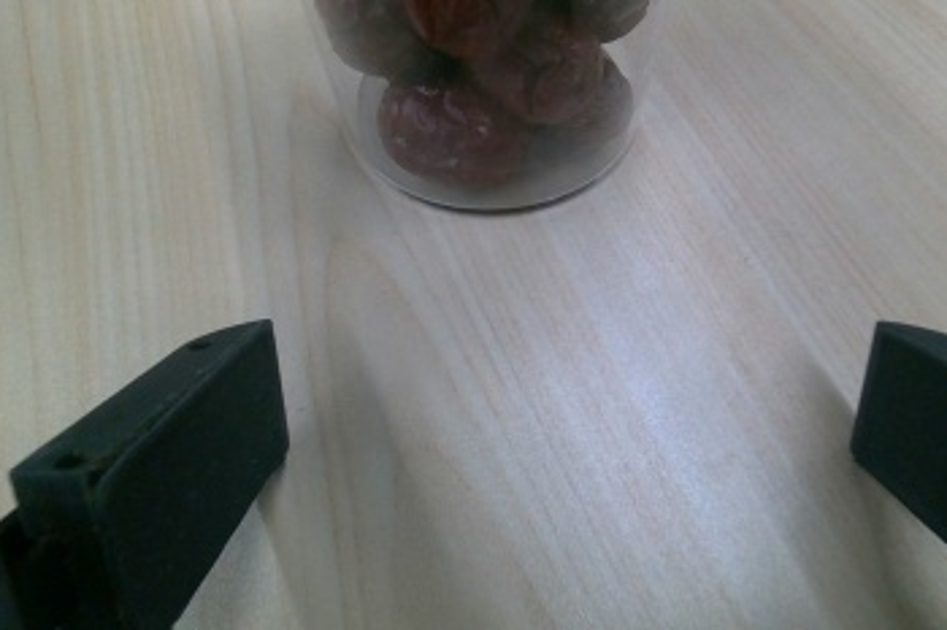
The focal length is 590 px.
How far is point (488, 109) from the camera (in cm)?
9.9
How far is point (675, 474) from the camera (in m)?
0.09
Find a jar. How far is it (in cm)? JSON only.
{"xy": [491, 74], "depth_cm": 9.3}
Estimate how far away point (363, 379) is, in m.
0.10
